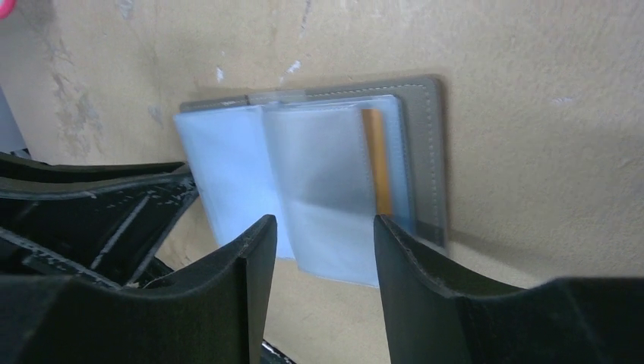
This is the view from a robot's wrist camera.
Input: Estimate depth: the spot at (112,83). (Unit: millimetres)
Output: ~255 millimetres.
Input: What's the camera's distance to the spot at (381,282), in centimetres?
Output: ~12.6 centimetres.
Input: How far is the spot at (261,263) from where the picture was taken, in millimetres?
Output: ~113 millimetres.
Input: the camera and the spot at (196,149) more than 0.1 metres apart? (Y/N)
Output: Y.
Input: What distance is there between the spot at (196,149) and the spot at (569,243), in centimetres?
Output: ~18.7 centimetres.
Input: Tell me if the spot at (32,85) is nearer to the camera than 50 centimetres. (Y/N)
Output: Y.
